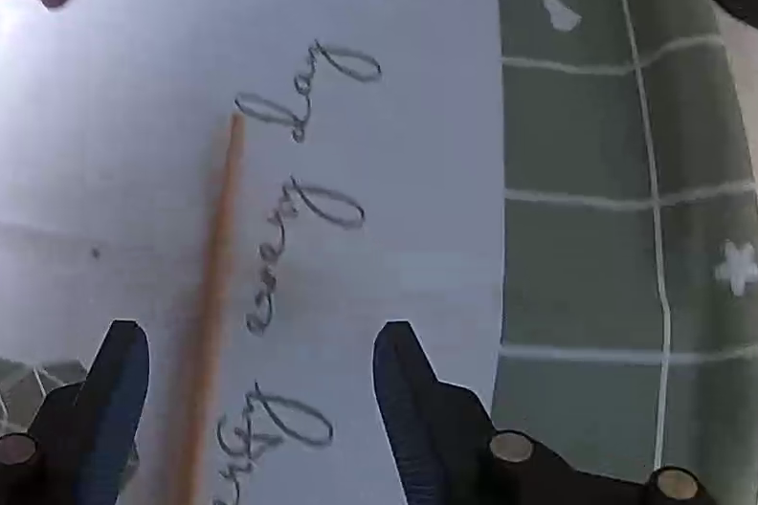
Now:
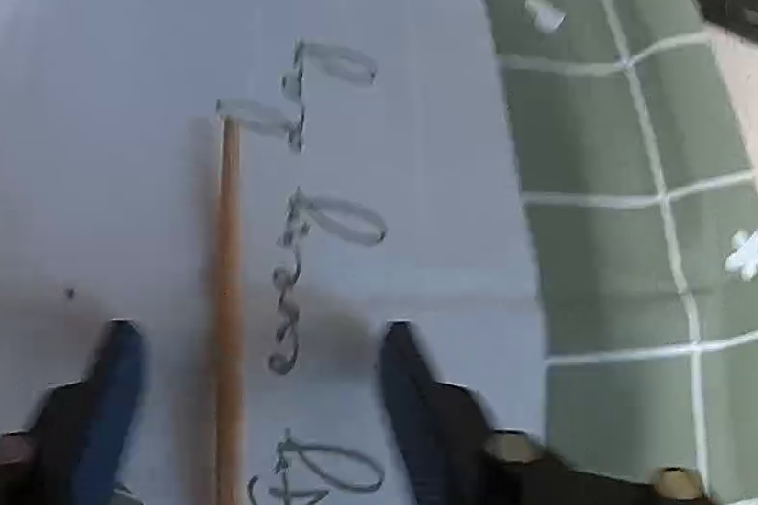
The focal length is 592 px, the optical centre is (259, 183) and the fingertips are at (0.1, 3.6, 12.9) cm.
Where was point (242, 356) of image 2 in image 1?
[225, 315]
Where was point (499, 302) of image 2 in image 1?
[465, 289]
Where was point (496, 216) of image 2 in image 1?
[479, 210]
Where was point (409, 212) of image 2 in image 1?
[393, 201]
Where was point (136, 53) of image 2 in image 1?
[170, 51]
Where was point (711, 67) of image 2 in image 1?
[724, 71]
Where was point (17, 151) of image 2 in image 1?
[65, 134]
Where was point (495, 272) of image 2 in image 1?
[469, 261]
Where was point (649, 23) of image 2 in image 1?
[666, 24]
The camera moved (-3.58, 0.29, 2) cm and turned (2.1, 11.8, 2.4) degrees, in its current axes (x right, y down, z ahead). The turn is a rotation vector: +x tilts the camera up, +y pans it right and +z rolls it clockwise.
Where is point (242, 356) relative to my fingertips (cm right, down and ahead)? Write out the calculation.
In image 1: (225, 315)
Lens distortion: small
With the camera's turn undone = (225, 315) rotated by (-2.1, -11.8, -2.4) degrees = (105, 347)
Parallax in x = 105 - 242 = -137 px
Pixels from centre = 105 - 259 = -154 px
Depth = (focal length × move right - pixels from centre × move ahead) / parallax = (592 × (-3.58) - (-154) × 2) / (-137) = (-2119.36 - (-308)) / (-137) = -1811.36 / (-137) = 13.2 cm
Right of the camera = (x - centre x) × depth / focal length = (242 - 259) × 13.2 / 592 = -0.4 cm
Down from the camera = (y - centre y) × depth / focal length = (356 - 183) × 13.2 / 592 = 3.9 cm
From the fingertips = (right, down, depth) - fingertips = (-0.4, 3.9, 13.2) - (0.1, 3.6, 12.9) = (-0.5, 0.3, 0.3) cm
Between the fingers? yes
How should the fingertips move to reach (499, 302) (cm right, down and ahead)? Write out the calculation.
In image 1: (465, 289)
Lens distortion: significant, but it mostly cancels in the depth
With the camera's turn undone = (465, 289) rotated by (-2.1, -11.8, -2.4) degrees = (341, 300)
Parallax in x = 341 - 499 = -158 px
Pixels from centre = 341 - 259 = 82 px
Depth = (focal length × move right - pixels from centre × move ahead) / parallax = (592 × (-3.58) - 82 × 2) / (-158) = (-2119.36 - 164) / (-158) = -2283.36 / (-158) = 14.5 cm
Right of the camera ≈ 6.3 cm
Down from the camera ≈ 3.1 cm
From the fingertips = (right, down, depth) - fingertips = (6.3, 3.1, 14.5) - (0.1, 3.6, 12.9) = (6.2, -0.5, 1.6) cm
Between the fingers? no
